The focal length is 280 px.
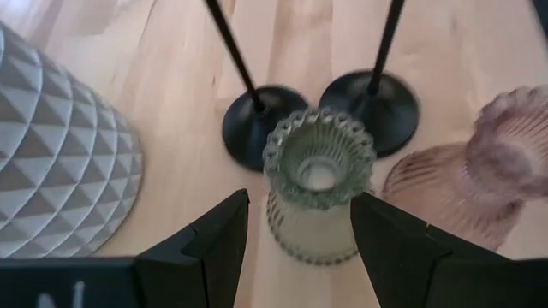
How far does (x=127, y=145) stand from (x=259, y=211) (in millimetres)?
104

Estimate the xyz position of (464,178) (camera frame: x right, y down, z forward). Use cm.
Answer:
(8.1, 0.9, 11.8)

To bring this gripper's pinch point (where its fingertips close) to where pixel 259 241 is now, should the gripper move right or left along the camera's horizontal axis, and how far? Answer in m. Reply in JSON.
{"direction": "left", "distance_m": 0.021}

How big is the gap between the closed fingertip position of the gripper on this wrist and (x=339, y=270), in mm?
77

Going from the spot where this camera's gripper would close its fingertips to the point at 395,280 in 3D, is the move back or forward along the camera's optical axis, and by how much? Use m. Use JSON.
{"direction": "back", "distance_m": 0.035}

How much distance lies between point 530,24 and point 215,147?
10.06 inches

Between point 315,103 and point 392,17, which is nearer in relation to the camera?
point 392,17

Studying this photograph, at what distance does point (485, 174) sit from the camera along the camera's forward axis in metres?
0.10

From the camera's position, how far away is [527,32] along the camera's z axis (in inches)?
8.09

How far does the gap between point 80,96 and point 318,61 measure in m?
0.17

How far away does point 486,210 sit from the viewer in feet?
0.41

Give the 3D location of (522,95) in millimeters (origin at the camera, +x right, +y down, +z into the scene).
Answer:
(83, -21, 93)

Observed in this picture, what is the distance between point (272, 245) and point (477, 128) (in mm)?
126

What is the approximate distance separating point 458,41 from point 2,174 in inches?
11.51

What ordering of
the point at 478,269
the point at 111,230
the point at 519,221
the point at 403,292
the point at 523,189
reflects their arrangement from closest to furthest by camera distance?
the point at 478,269 → the point at 403,292 → the point at 523,189 → the point at 519,221 → the point at 111,230

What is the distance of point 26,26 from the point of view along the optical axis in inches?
12.22

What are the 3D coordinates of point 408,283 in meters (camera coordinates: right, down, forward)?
(0.033, 0.032, 0.069)

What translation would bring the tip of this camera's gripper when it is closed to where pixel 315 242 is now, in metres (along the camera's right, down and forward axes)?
(0.012, 0.030, 0.048)

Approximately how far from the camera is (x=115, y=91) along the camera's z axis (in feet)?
0.82

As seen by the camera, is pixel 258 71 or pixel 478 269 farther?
pixel 258 71

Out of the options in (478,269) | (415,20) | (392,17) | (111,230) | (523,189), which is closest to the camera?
(478,269)

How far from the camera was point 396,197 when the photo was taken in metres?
0.17

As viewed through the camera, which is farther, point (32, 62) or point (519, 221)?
point (519, 221)

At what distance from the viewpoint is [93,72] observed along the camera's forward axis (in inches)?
10.40

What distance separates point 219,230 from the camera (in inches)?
2.83

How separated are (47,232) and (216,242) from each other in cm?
13.8

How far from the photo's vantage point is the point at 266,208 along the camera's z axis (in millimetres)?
185
